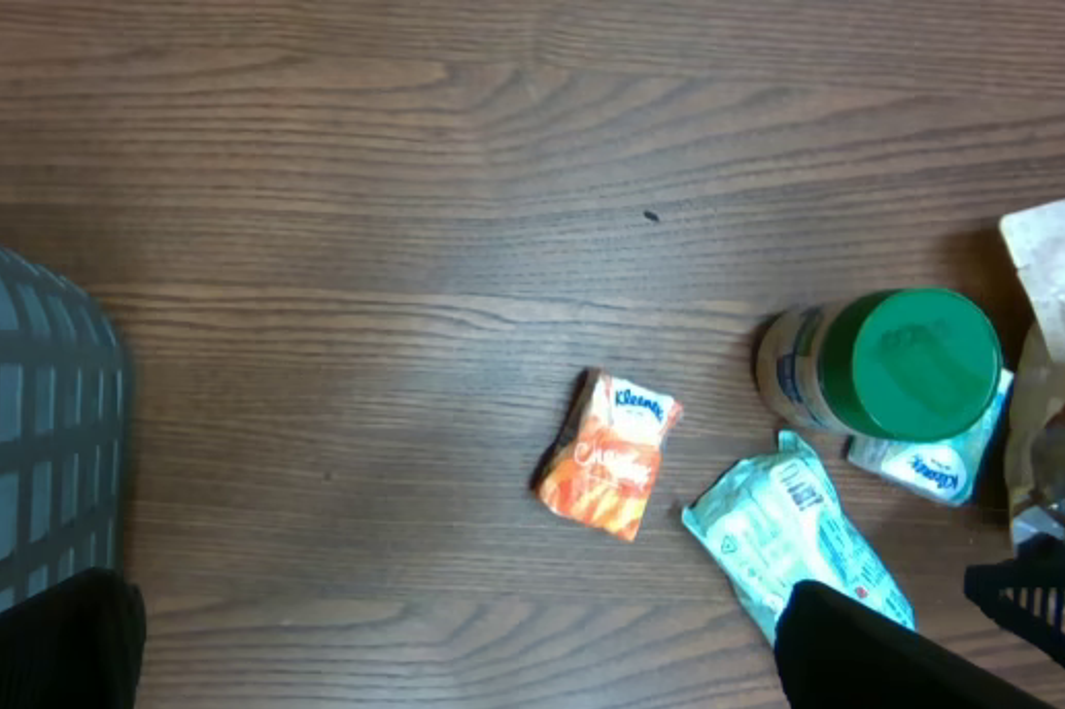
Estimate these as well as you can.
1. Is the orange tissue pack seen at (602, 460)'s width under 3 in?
yes
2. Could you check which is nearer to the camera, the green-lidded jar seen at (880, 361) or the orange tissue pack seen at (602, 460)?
It looks like the green-lidded jar is nearer.
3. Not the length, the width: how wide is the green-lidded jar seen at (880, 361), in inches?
Around 2.4 in, I'd say.
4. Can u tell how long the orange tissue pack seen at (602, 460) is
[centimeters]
Maybe 7.3 cm.
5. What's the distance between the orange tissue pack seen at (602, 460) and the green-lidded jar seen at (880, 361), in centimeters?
~12.6 cm
